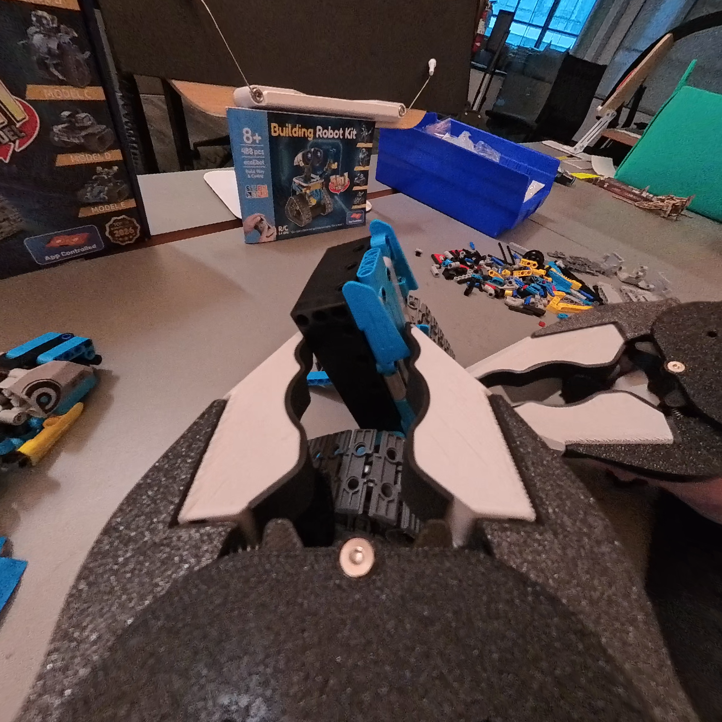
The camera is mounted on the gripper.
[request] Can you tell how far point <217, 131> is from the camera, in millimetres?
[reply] 2348
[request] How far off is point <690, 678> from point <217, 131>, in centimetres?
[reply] 319.5
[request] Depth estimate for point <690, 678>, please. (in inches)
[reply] 6.0
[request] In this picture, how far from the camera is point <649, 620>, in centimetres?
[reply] 4.8
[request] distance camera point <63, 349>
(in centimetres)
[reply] 18.6
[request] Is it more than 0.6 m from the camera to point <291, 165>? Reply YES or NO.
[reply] NO.
